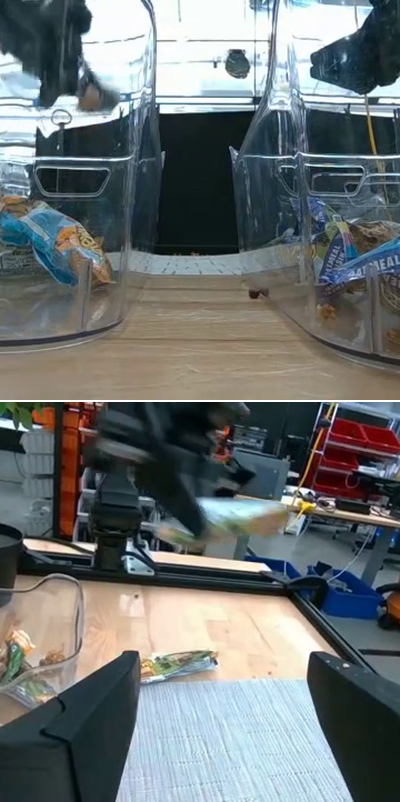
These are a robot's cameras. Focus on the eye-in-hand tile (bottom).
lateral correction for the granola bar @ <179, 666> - left
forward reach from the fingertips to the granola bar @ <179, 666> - 0.30 m
